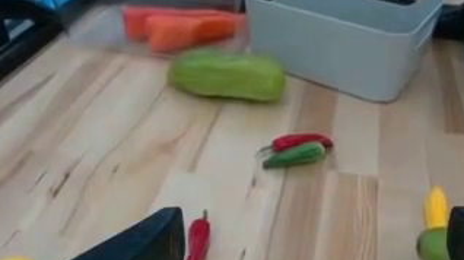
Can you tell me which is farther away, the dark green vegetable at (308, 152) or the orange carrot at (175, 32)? The orange carrot.
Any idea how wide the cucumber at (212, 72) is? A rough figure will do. 4 centimetres.
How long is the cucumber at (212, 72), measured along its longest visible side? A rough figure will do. 12 centimetres.
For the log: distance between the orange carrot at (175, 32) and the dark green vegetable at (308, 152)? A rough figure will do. 24 centimetres.
